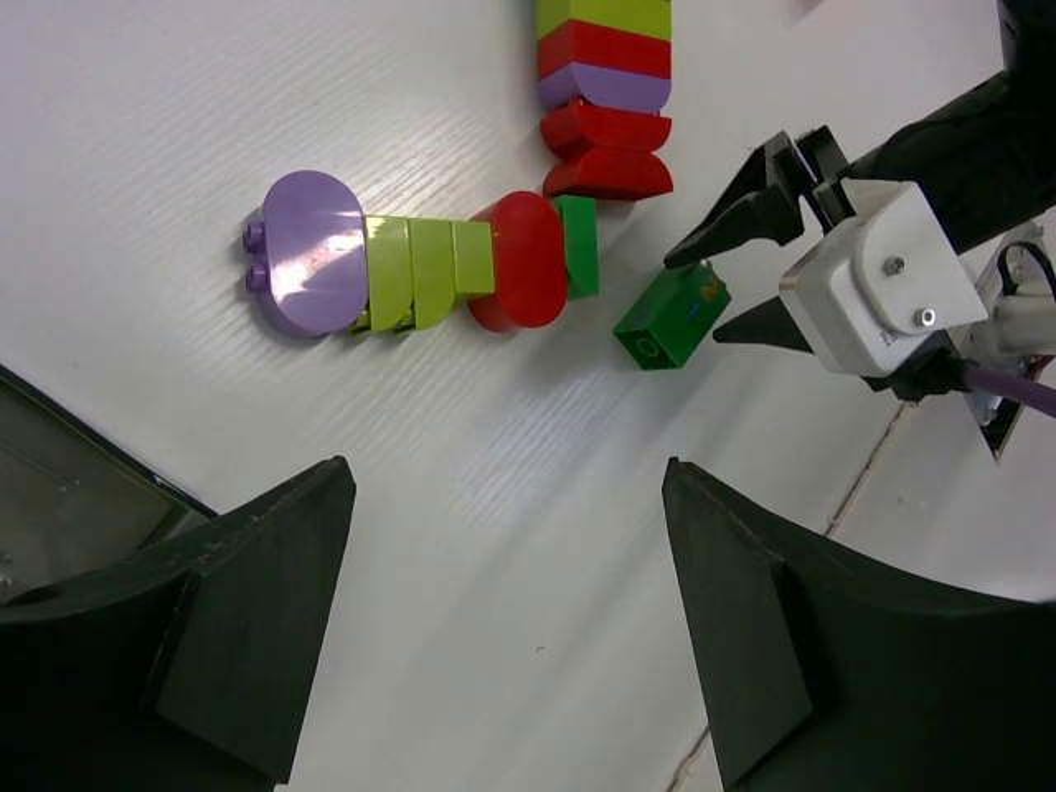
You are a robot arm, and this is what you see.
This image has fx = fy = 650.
Q: the small green brick at column 672, row 317, width
Measure in cm. Round it. Write numbers in words.
A: four centimetres
Q: Based on this photo, what's the distance between the binned green brick at column 578, row 210 and the small green brick at column 672, row 317 in cm? Round it. Write numbers in words.
A: eight centimetres
Q: Need to know how long the small green brick at column 672, row 317 is before moving on. Measure in cm. Round it. Write numbers in words.
A: seven centimetres
